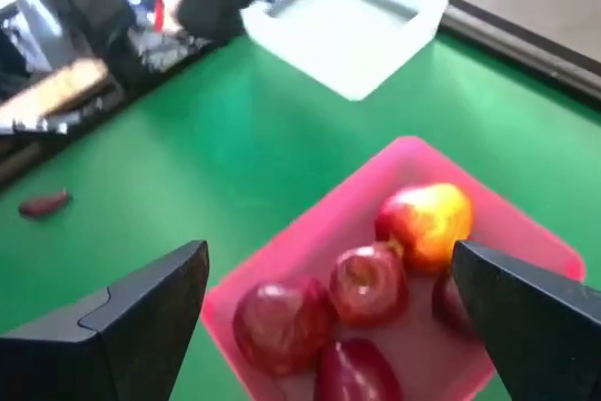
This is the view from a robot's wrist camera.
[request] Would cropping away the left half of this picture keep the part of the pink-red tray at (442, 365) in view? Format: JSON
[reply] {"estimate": "yes"}
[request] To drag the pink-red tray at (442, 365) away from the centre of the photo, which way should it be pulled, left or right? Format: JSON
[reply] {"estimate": "right"}
